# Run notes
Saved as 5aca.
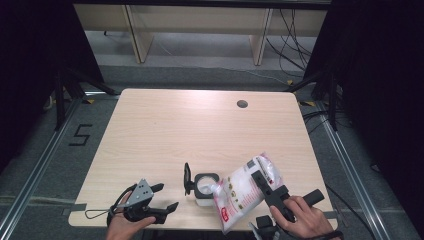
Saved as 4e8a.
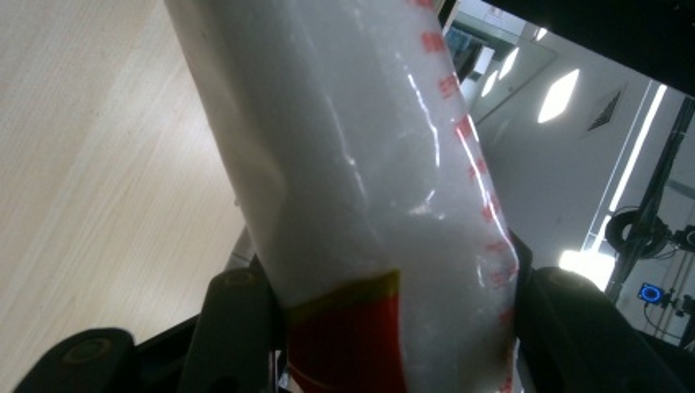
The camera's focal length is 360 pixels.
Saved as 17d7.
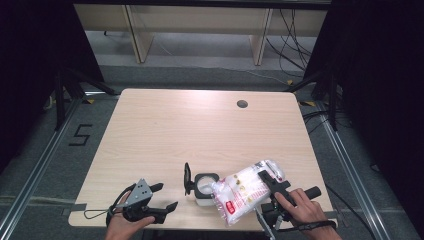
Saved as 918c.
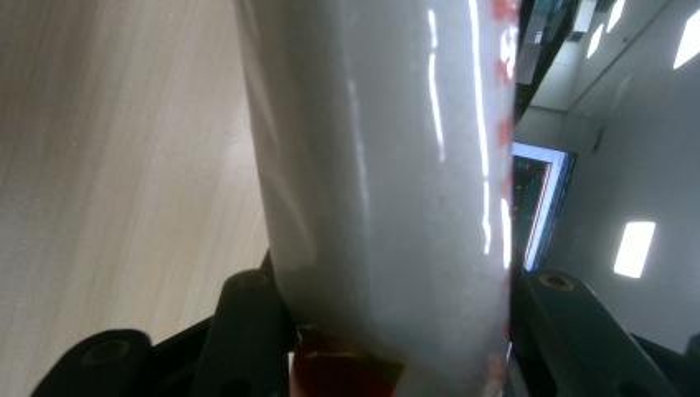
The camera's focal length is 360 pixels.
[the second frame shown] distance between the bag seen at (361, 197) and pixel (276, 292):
3 cm
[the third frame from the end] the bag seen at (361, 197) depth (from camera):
6 cm
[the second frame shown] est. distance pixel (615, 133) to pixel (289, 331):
326 cm
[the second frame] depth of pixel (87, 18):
20 cm
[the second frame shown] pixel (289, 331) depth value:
7 cm
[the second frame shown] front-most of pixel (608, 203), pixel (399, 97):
pixel (399, 97)
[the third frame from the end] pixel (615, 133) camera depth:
261 cm
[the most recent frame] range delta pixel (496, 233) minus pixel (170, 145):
-11 cm
